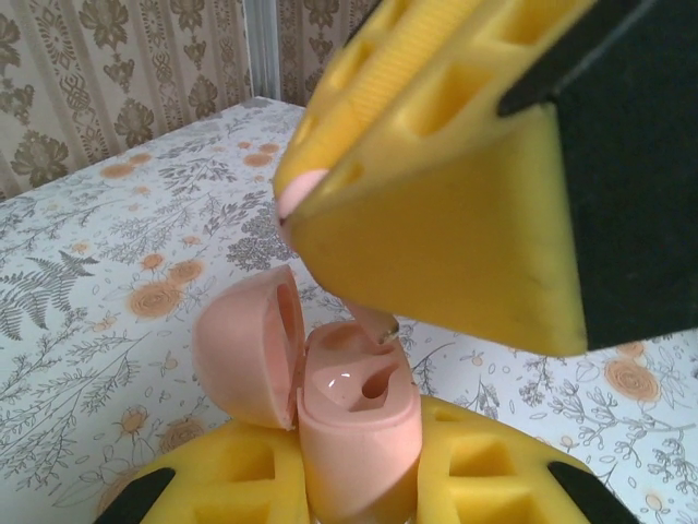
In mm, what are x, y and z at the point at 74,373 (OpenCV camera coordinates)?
(-205, 82, 311)

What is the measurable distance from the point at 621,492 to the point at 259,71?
2.669ft

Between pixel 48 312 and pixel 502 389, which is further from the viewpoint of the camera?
pixel 48 312

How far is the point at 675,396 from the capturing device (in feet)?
1.053

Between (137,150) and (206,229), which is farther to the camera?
(137,150)

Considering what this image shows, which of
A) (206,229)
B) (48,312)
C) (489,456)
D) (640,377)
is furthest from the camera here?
(206,229)

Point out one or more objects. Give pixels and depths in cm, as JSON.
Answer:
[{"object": "pink charging case", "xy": [354, 438], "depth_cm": 6.0}]

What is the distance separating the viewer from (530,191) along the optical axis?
40 mm

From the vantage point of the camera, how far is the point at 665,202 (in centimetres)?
4.3

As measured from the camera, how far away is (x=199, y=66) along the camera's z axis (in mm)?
689

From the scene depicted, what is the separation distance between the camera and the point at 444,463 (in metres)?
0.063

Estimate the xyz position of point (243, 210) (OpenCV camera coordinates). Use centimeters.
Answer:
(-12.7, -6.1, 49.4)

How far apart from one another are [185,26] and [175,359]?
0.550 meters

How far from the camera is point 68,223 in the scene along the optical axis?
457 mm

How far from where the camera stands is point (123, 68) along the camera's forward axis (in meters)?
0.577

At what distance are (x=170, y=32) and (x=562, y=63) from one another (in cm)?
72.9

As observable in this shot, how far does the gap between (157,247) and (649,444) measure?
1.480 feet

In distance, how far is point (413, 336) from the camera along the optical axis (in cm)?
35.5
